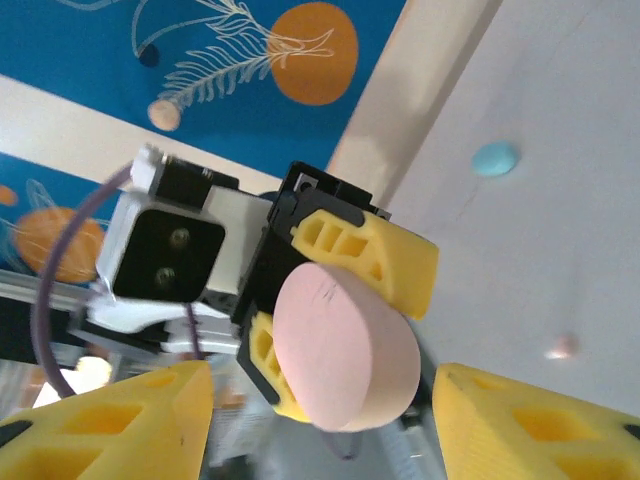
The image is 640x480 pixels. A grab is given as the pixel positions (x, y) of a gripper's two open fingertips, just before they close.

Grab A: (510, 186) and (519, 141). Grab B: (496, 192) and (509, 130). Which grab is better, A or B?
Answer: B

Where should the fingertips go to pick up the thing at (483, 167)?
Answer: [[480, 181], [517, 140]]

